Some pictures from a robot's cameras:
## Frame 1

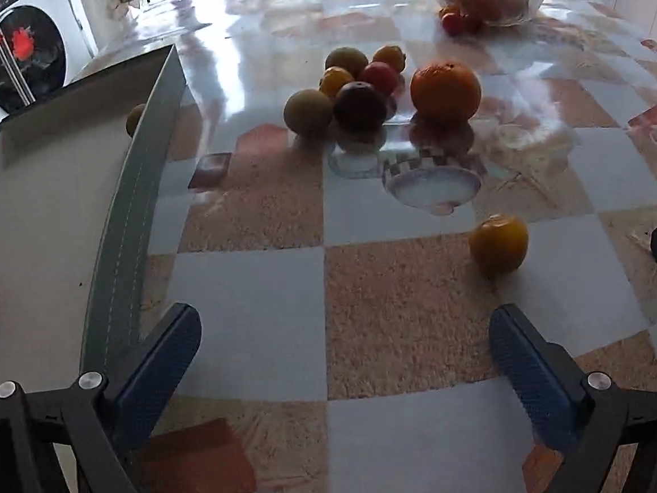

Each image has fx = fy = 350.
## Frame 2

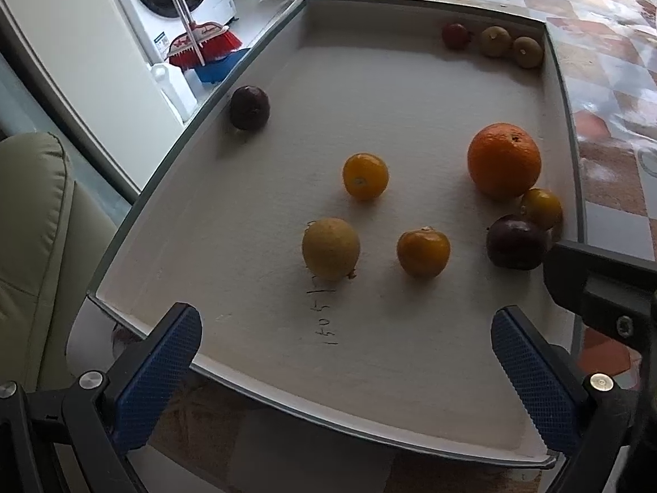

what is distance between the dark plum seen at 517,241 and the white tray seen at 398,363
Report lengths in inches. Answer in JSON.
{"value_in": 2.9}
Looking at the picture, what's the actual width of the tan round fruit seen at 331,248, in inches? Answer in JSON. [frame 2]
{"value_in": 1.0}
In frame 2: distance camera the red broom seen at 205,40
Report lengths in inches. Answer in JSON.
{"value_in": 43.0}
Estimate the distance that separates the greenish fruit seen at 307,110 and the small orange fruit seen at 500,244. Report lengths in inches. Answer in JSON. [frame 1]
{"value_in": 4.5}
